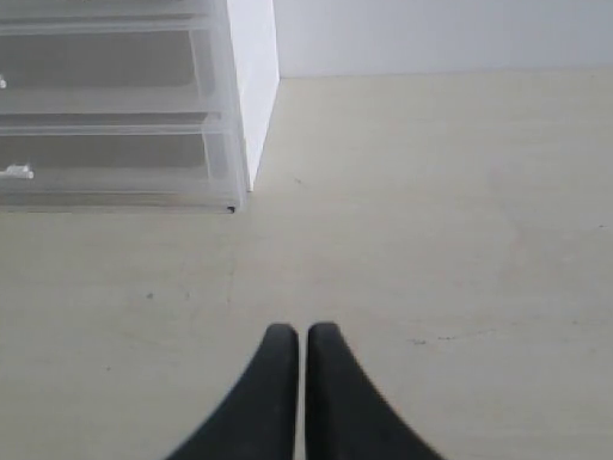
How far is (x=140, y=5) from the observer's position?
390 millimetres

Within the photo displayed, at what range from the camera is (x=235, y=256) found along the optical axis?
420 millimetres

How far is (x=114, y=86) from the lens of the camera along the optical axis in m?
0.423

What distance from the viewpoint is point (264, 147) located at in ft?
1.778

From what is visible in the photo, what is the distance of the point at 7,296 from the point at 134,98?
16.1 centimetres

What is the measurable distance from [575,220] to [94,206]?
37.1cm

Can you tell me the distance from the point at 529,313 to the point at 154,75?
29.6cm

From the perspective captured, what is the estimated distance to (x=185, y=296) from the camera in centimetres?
39.0

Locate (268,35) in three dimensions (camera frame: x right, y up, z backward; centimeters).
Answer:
(-3.7, 19.0, -57.0)

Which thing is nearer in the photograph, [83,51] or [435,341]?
[435,341]

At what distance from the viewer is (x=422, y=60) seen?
0.636 meters

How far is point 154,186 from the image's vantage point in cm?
47.4

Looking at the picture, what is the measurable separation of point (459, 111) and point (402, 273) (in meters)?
0.246

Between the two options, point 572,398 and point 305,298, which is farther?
point 305,298

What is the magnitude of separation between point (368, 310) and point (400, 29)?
1.197 feet

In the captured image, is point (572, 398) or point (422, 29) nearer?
point (572, 398)

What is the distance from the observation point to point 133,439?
310mm

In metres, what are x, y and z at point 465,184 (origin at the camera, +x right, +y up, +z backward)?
(0.128, 0.037, -0.473)

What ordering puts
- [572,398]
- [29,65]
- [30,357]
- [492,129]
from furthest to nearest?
[492,129] → [29,65] → [30,357] → [572,398]

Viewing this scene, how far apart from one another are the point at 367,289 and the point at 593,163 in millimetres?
242

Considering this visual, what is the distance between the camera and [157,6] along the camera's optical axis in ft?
1.277

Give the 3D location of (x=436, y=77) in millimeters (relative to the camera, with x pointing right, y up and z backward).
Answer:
(143, 168, -641)

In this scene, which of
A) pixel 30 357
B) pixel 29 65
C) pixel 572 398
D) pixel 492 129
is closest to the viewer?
pixel 572 398
